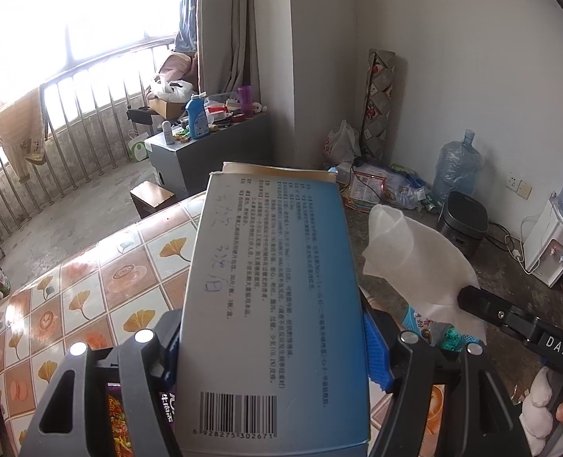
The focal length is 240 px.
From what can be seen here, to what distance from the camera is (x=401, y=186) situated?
3.925 ft

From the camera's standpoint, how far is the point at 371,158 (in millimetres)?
1454

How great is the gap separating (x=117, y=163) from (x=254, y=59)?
61.01 inches

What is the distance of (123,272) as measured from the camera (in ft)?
1.05

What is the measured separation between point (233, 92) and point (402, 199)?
3.570ft

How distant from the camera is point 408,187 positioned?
118.8 centimetres

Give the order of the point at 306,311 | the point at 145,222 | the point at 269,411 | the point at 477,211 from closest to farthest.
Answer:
the point at 269,411
the point at 306,311
the point at 145,222
the point at 477,211

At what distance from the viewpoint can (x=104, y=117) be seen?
1.52m

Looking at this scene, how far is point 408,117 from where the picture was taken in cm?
123.0

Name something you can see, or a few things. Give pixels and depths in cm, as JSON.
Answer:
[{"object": "tiled-pattern table", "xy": [88, 291], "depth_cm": 28.9}]

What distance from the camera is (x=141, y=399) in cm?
4.4

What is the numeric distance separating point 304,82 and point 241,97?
1.109ft

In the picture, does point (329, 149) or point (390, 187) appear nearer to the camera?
point (390, 187)

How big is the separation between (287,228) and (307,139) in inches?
51.98

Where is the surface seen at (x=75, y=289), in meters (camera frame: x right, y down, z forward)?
(-0.346, 0.103, 0.290)

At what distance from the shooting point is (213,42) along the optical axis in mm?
969

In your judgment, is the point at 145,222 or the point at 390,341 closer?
the point at 390,341

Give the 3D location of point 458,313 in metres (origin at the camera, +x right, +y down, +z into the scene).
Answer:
(0.125, 0.060, 0.130)
